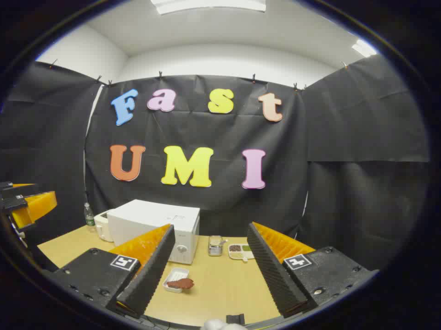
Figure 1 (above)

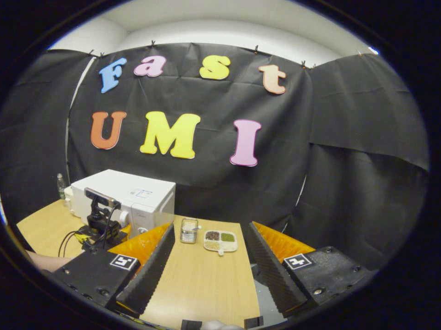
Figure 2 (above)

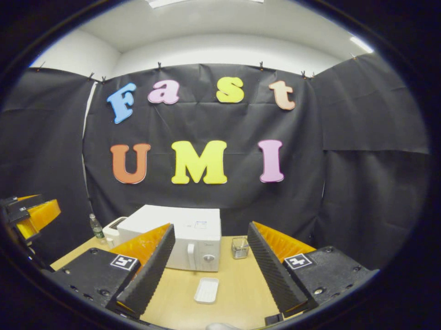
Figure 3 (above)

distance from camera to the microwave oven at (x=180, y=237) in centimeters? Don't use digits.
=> Forty-four centimetres.
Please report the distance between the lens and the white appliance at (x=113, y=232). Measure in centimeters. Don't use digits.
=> Forty-seven centimetres.
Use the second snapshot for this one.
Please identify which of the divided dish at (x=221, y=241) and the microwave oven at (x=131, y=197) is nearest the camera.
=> The microwave oven.
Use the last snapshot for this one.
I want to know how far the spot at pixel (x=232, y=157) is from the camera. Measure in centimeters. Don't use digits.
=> Ninety-four centimetres.
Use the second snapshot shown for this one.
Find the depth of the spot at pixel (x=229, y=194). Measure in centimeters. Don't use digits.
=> Eighty-nine centimetres.
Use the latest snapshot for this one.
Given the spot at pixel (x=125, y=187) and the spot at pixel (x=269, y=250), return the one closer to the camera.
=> The spot at pixel (x=269, y=250).
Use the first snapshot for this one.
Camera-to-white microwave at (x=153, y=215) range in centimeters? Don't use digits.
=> Fifty-nine centimetres.
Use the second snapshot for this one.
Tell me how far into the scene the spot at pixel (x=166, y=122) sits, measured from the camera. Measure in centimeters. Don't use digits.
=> Eighty-four centimetres.
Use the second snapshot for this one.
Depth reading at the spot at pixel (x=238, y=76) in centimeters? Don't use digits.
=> Seventy-nine centimetres.
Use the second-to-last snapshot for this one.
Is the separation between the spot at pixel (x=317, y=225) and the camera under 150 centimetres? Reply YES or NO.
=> YES.
